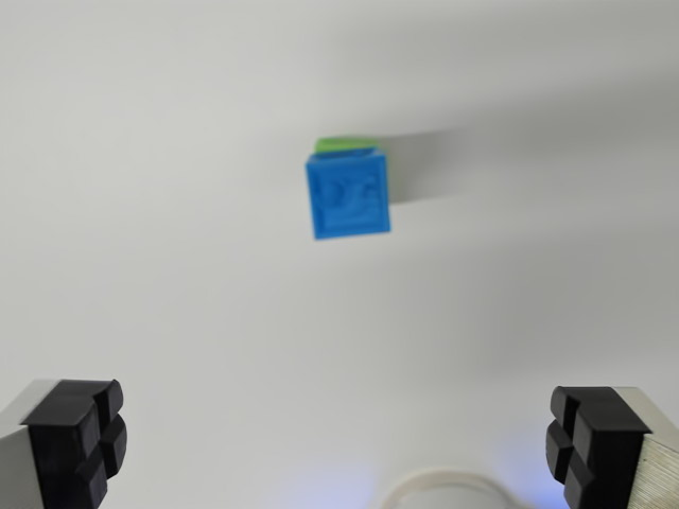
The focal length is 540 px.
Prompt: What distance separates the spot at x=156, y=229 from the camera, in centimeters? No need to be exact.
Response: 48

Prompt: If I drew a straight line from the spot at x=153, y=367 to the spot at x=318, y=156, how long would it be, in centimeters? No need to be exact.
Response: 27

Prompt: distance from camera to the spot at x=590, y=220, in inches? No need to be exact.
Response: 19

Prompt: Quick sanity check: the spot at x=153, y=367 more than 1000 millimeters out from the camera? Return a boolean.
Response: False

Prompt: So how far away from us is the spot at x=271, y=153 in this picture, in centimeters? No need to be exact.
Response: 46

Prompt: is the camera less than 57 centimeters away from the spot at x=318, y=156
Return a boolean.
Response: True

